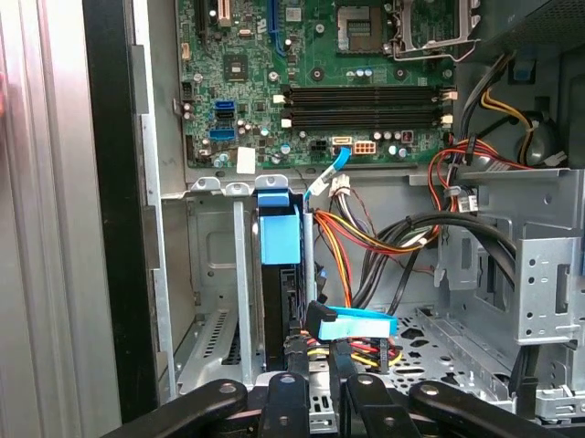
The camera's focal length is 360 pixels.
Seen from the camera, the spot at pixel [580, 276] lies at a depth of 0.199m.
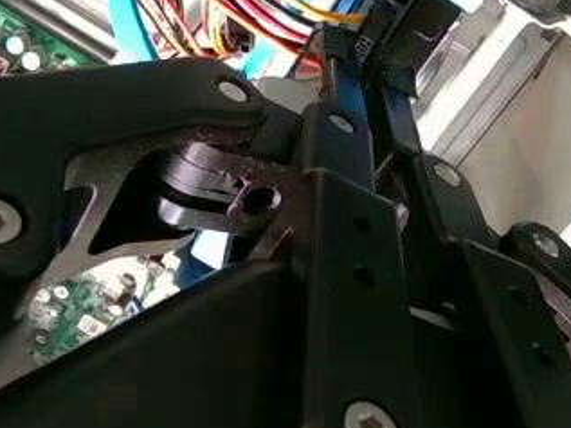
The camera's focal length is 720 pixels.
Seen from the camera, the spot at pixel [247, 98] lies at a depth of 0.113m.
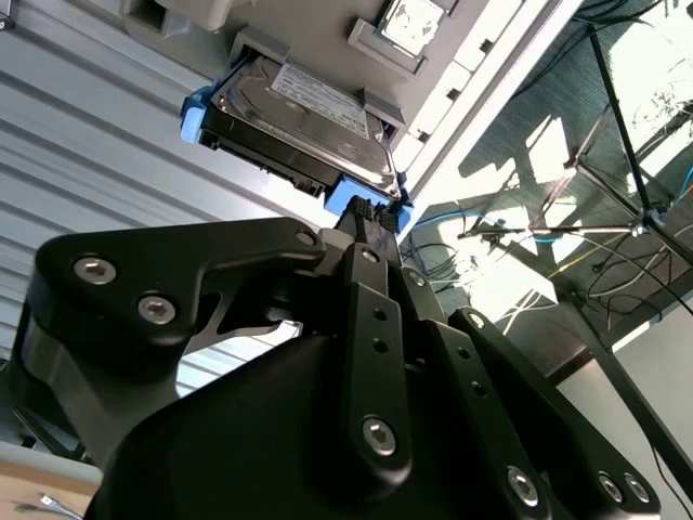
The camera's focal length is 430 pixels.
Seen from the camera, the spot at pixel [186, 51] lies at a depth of 0.309m.
